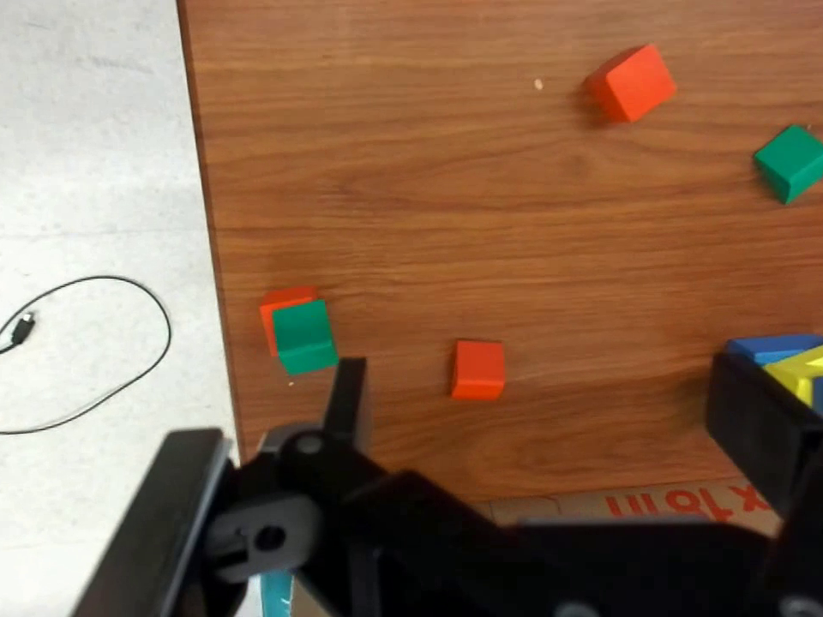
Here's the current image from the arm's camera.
In the horizontal range covered by the green wedge and the orange triangle, is the green wedge at the right or left end?
Answer: Left.
Seen from the camera, which direction should I sweep my arm to get from the green wedge over to the orange triangle: left or right?
Answer: Right.
